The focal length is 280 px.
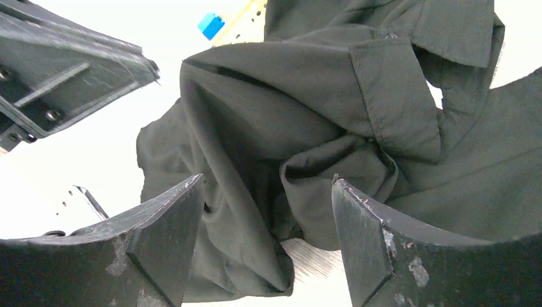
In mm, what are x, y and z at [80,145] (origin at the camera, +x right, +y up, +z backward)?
(-457, 21, -651)

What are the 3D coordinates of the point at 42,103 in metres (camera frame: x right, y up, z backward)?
(-0.141, 0.031, -0.168)

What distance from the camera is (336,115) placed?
0.204m

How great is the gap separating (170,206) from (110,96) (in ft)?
0.345

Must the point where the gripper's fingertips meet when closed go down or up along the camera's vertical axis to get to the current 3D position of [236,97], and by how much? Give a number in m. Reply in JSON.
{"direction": "up", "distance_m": 0.053}

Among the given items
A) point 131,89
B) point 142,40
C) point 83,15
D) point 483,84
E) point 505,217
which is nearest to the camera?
point 131,89

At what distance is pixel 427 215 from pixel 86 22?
716 millimetres

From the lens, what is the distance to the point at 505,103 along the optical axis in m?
0.237

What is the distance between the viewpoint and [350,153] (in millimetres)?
225

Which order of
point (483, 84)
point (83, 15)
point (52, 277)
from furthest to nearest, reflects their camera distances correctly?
1. point (83, 15)
2. point (483, 84)
3. point (52, 277)

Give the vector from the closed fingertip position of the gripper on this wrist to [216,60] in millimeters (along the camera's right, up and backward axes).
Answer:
(-30, 73, -14)

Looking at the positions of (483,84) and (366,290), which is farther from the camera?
(483,84)

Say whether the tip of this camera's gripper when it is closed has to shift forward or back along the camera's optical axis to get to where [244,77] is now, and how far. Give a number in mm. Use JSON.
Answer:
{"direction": "forward", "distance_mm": 28}

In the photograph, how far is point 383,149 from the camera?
0.743 ft

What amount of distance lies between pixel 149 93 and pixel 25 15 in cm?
49.0

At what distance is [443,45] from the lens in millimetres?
227

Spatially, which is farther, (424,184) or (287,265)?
(424,184)

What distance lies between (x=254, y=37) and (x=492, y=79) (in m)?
0.305

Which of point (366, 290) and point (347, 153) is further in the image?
point (347, 153)

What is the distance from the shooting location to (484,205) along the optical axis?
22.6cm

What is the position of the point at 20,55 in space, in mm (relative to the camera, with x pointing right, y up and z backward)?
(-138, 54, -150)

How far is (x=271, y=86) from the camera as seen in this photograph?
184 mm

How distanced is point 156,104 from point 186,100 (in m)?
0.463

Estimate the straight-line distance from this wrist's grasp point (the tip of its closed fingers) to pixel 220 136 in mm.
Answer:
53

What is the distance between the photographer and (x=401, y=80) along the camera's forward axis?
0.678 feet

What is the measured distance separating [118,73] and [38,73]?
0.044 m

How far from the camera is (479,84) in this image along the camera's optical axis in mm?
241
